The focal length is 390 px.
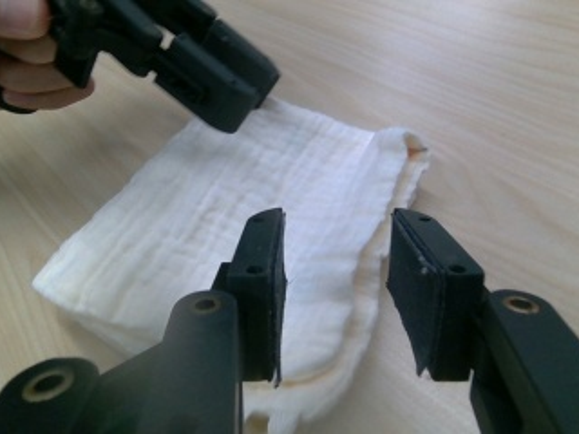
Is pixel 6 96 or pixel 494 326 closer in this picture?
pixel 494 326

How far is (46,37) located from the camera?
0.18 m

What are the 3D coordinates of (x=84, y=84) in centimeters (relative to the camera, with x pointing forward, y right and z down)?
(18.8, -9.7, -6.3)

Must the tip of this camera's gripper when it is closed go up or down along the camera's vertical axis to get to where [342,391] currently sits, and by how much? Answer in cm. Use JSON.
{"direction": "down", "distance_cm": 5.8}

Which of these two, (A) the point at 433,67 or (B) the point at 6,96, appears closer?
(B) the point at 6,96

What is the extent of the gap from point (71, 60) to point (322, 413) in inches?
7.25

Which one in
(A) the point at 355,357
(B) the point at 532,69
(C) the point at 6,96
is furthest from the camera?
(B) the point at 532,69

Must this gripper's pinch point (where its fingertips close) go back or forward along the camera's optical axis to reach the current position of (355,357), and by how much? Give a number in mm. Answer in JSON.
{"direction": "forward", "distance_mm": 36}

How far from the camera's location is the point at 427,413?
0.14 meters

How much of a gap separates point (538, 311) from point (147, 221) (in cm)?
16.8

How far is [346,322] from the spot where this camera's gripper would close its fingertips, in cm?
5.1

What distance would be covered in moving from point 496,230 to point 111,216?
0.18 meters

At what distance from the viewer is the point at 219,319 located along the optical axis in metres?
0.07

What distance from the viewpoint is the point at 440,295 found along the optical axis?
70 millimetres

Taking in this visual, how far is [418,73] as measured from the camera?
25.1cm

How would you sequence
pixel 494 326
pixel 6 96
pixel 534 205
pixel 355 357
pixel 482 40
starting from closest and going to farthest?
1. pixel 494 326
2. pixel 355 357
3. pixel 534 205
4. pixel 6 96
5. pixel 482 40

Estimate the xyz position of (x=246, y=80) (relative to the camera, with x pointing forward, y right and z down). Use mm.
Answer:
(190, -20, -66)

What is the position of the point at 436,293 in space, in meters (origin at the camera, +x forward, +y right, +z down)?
(0.070, 0.027, 0.014)

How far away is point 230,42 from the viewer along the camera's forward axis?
0.617ft

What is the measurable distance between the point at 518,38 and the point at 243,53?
0.19 m

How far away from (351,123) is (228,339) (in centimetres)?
19.4

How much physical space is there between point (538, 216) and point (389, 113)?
0.10m

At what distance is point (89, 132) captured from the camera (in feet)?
0.91

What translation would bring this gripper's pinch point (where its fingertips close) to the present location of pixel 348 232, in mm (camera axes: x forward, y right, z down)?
(59, 13, 0)

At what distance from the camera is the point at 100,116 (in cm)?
28.7

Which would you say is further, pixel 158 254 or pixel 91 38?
pixel 158 254

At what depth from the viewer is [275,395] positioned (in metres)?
0.14
